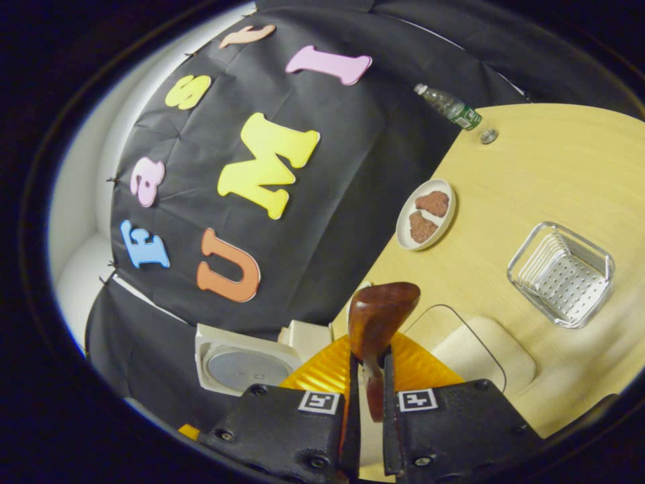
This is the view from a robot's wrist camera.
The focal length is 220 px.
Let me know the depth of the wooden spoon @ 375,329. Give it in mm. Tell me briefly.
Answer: Depth: 90 millimeters.
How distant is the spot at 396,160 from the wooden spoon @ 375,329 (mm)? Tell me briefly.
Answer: Approximately 666 millimeters.
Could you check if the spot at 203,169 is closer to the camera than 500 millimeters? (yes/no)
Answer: No.
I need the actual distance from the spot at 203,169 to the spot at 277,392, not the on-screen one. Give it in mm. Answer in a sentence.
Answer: They're about 875 millimeters apart.
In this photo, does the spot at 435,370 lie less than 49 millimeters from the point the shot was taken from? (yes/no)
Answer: No.
